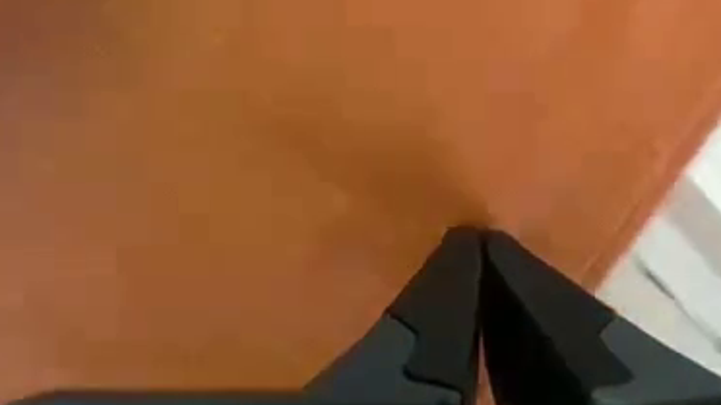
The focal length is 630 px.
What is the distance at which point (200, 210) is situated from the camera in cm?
11.7

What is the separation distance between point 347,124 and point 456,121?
2.0cm

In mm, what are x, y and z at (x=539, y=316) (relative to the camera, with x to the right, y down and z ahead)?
(21, 13, 73)

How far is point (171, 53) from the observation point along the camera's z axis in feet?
0.38

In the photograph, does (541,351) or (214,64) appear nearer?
(541,351)

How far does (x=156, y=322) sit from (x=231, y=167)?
0.100 feet

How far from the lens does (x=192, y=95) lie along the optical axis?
0.12 m

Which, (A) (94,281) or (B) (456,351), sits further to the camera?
(A) (94,281)

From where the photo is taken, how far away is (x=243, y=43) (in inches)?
4.51

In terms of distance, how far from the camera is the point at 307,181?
116 millimetres

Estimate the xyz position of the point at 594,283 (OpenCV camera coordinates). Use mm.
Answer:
(42, 15, 111)

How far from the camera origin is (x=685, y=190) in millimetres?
111

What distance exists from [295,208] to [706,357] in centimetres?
7.8

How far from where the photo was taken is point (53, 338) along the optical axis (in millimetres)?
119

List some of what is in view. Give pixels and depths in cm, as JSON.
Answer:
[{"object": "cloth", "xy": [194, 62], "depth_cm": 11.5}]

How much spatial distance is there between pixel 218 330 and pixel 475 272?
0.05 m

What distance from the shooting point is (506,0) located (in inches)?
4.42
